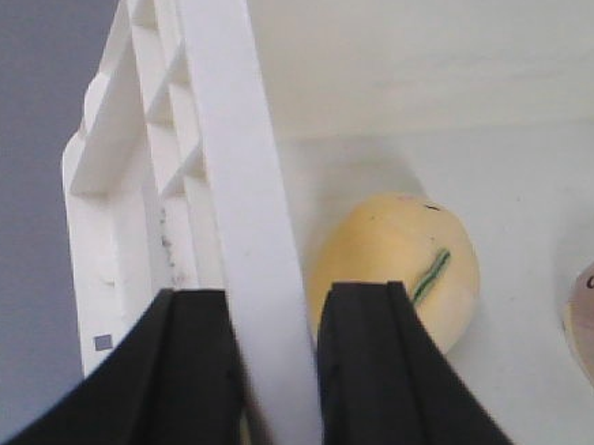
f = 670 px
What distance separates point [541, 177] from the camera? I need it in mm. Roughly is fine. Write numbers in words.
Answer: Four hundred forty-four millimetres
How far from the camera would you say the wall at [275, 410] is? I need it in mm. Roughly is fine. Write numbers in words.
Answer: One hundred two millimetres
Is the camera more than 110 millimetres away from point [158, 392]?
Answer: No
